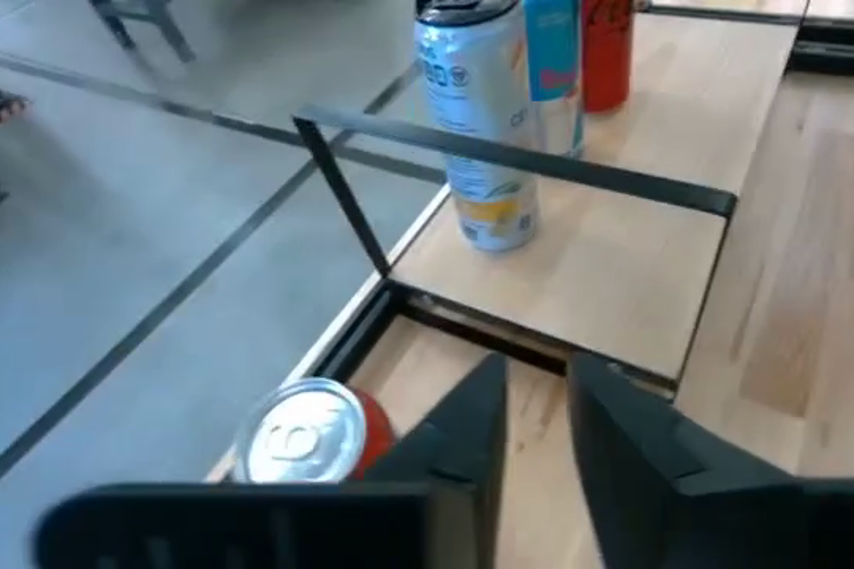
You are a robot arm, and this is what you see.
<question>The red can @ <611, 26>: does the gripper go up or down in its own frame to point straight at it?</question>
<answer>up</answer>
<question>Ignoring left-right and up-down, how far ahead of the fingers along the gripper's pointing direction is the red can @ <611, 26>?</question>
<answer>12.7 in</answer>
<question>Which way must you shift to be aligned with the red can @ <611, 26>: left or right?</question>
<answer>right</answer>
